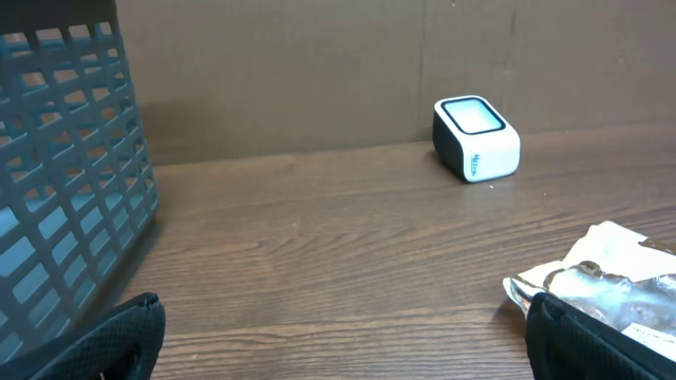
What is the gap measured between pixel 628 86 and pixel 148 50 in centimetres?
80.5

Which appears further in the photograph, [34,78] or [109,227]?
[109,227]

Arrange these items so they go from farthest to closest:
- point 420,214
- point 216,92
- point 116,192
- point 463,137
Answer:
point 216,92 → point 463,137 → point 420,214 → point 116,192

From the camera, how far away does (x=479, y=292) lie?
0.314 m

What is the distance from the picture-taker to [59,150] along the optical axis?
25.4 centimetres

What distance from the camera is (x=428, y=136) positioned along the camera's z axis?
0.622 m

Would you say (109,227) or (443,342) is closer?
(443,342)

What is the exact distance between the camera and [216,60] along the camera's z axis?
546 millimetres

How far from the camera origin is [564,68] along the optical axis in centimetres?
56.9

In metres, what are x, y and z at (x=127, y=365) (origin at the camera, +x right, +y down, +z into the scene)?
(-0.052, 0.043, 0.084)

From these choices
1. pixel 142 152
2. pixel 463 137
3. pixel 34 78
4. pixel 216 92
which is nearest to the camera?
pixel 34 78

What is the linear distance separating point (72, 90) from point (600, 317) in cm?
44.4

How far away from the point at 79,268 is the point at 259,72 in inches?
15.47

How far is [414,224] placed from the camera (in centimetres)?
41.3

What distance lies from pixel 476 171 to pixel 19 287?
18.79 inches

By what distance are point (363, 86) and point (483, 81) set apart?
20.2cm

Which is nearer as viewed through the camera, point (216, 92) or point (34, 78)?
point (34, 78)

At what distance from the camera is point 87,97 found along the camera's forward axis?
0.283m

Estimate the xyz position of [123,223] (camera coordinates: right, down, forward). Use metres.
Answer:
(-0.209, 0.031, 0.330)

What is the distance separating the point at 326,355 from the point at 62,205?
229 millimetres

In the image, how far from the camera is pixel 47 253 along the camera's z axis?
0.234 metres

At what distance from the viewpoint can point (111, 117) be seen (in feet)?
1.063

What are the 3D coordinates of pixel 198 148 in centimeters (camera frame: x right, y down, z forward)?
(-25.4, -7.8, 61.8)
